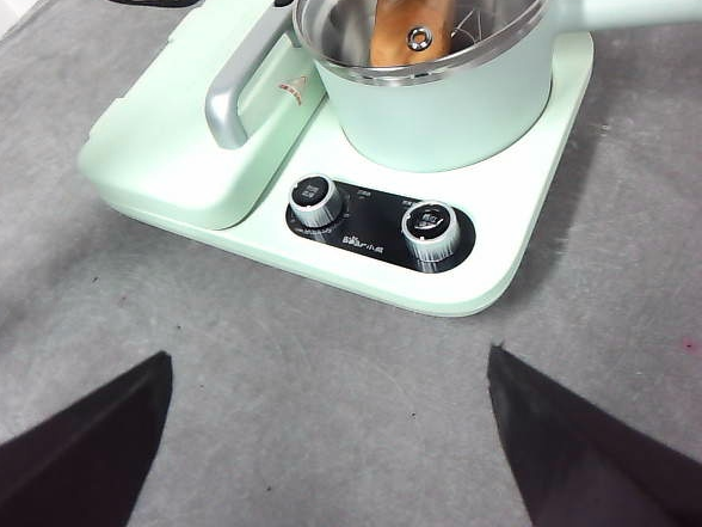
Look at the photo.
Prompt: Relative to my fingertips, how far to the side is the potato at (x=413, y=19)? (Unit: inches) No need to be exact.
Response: Right by 2 inches.

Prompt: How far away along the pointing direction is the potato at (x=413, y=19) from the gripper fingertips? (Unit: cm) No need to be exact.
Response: About 25 centimetres.

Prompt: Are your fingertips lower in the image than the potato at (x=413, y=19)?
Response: Yes.

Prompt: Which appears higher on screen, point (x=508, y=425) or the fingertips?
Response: The fingertips.

